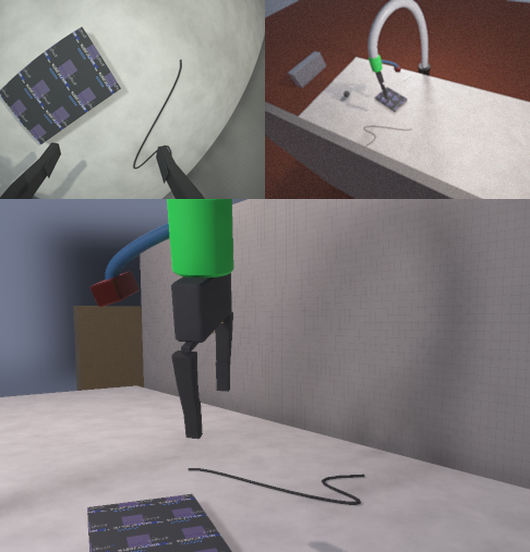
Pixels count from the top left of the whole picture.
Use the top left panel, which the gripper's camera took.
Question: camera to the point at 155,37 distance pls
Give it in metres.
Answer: Roughly 0.264 m from the viewpoint.

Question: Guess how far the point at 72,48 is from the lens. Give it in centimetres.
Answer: Close to 20.0 cm.

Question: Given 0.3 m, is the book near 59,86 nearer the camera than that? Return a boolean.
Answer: True

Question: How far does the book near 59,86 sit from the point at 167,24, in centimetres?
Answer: approx 23.9 cm

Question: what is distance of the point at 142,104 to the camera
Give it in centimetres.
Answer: Close to 29.1 cm.

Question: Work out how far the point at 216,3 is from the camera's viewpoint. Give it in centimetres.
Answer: I'd estimate 30.6 cm.

